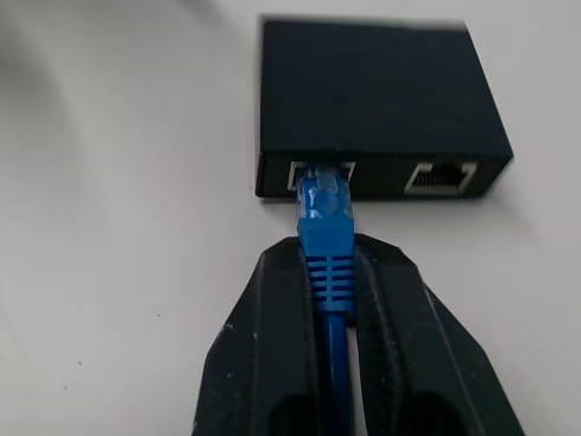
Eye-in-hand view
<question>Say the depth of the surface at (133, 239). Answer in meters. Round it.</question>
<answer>0.10</answer>
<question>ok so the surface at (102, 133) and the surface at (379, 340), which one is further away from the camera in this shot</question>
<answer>surface at (102, 133)</answer>
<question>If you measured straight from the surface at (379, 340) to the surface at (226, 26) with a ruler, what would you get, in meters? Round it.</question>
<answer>0.12</answer>
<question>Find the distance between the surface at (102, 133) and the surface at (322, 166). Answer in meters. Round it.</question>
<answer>0.06</answer>
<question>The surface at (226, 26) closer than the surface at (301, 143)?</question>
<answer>no</answer>
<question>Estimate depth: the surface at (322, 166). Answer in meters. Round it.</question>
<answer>0.10</answer>
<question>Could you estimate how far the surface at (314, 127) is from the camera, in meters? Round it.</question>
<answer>0.10</answer>
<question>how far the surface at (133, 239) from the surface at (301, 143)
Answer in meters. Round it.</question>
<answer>0.04</answer>
